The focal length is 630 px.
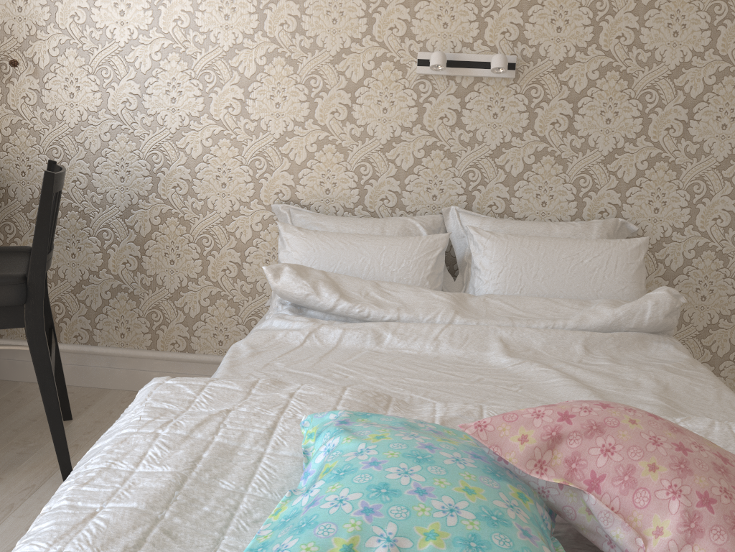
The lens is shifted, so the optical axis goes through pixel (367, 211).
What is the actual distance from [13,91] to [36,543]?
1935 mm

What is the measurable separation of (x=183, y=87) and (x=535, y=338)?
4.74 ft

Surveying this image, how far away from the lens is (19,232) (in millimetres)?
2324

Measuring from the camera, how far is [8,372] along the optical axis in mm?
2382

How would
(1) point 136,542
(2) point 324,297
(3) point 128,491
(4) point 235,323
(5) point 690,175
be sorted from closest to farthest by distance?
(1) point 136,542, (3) point 128,491, (2) point 324,297, (5) point 690,175, (4) point 235,323

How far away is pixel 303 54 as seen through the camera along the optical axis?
216cm

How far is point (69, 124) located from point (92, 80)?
0.18 meters

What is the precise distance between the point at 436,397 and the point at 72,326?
164cm

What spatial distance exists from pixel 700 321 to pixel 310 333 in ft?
4.66

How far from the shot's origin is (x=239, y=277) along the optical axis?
2278 millimetres

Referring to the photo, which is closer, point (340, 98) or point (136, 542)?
point (136, 542)

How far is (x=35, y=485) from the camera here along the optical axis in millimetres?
1724

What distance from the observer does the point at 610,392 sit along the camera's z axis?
133 centimetres

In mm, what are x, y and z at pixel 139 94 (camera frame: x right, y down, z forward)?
(-800, -412, 2223)

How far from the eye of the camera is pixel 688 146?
2093 millimetres

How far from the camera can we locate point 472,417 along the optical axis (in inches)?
41.5

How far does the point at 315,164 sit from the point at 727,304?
148cm

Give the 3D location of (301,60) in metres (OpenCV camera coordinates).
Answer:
(-0.23, -0.52, 2.16)

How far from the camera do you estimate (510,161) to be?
7.05 ft

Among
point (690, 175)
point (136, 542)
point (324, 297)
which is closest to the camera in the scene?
point (136, 542)

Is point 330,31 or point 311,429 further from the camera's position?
point 330,31

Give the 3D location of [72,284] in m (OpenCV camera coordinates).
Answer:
(-1.09, 0.27, 2.33)
